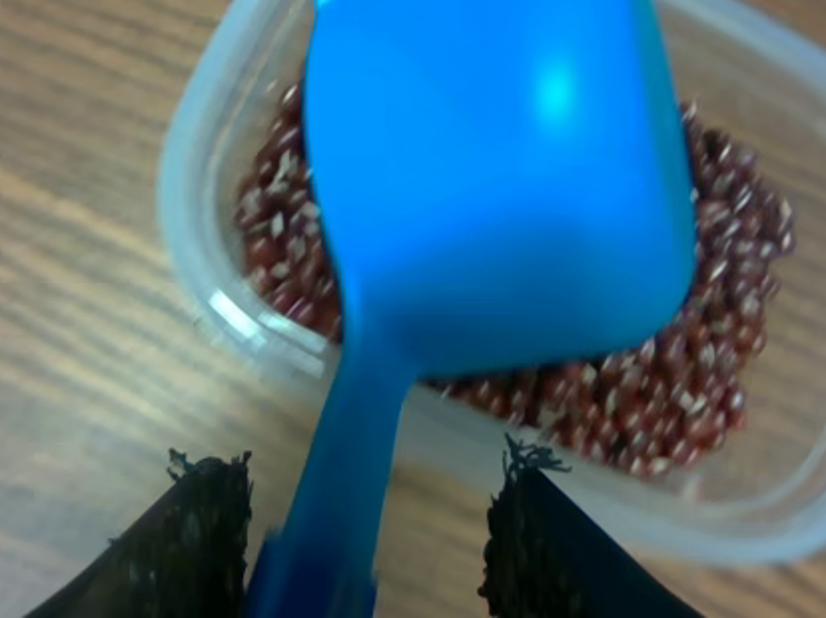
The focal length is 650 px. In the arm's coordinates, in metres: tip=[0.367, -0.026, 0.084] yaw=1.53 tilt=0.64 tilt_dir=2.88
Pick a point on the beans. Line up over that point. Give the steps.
Beans: at (715, 401)
Spot straight below the gripper: (326, 440)
Error right in the image ≈ 0.092 m
Error up in the image ≈ 0.012 m
Image right, in the arm's axes = (cos(yaw), sin(yaw)) = (cos(1.53), sin(1.53)) = (0.041, 0.999)
Image up, in the arm's axes = (-sin(yaw), cos(yaw)) = (-0.999, 0.041)
Move = error right · image right + error up · image up = 0.092 · (0.041, 0.999) + 0.012 · (-0.999, 0.041) = (-0.008, 0.092) m
Target = tip + move = (0.367, -0.026) + (-0.008, 0.092) = (0.359, 0.066) m
Length of the move = √((-0.008)² + 0.092²) = 0.092 m
Lined up before the move (within 0.02 m)? 0.092 ≥ 0.02, so no
